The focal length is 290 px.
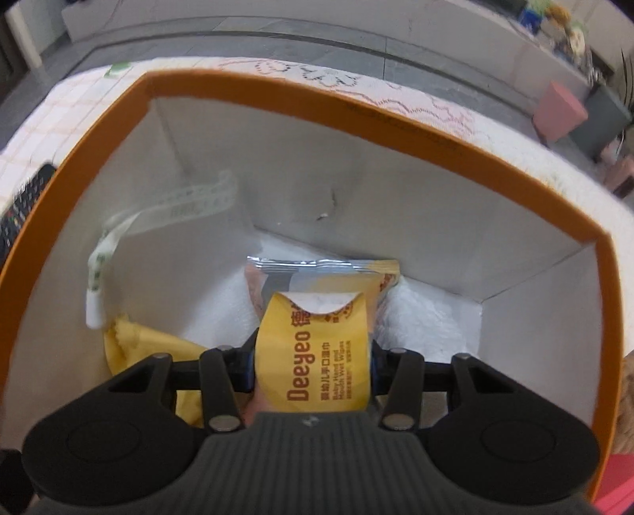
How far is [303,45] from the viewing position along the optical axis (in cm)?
92.1

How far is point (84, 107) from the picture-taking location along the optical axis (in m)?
0.219

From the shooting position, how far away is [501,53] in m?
0.882

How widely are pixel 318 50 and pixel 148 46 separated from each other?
78.3 cm

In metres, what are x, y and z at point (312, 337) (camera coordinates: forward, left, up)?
(0.103, 0.000, -0.024)

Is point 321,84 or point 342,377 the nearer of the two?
point 342,377

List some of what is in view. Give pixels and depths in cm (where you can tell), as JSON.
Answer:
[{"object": "wipes pack", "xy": [317, 336], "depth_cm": 10.2}, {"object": "box", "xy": [376, 119]}]

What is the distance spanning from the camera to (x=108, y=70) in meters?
0.245

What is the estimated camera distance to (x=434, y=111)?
0.245 metres

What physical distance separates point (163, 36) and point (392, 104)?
54.93 inches

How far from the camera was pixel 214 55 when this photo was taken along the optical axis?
0.869 meters

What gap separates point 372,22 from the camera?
0.962 meters

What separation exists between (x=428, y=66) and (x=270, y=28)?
69.4cm

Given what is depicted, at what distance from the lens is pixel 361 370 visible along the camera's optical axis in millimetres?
95

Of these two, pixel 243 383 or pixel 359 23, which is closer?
pixel 243 383

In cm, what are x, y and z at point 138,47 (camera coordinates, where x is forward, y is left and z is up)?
(90.9, 80.9, 101.8)

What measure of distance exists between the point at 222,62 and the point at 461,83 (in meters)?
1.131
